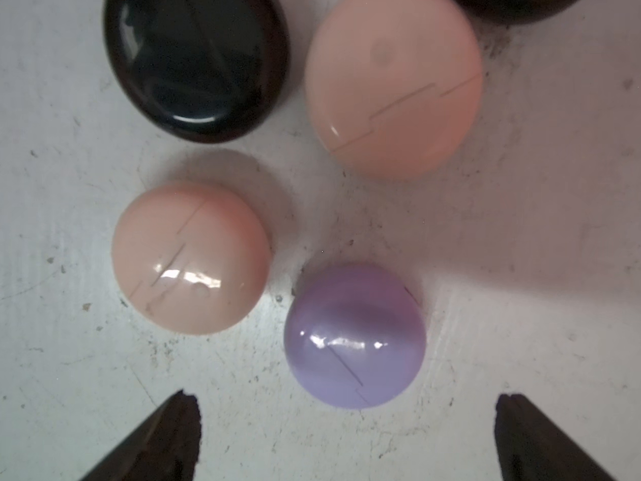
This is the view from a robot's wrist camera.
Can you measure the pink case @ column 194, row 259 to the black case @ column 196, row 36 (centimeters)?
Roughly 5.9cm.

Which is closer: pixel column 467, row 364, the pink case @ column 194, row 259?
The pink case @ column 194, row 259.

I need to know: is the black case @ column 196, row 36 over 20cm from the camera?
Nope.

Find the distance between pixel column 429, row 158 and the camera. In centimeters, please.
Roughly 9.2cm.

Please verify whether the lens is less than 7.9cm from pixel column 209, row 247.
Nope.

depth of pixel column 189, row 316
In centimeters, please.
Roughly 11.7cm.

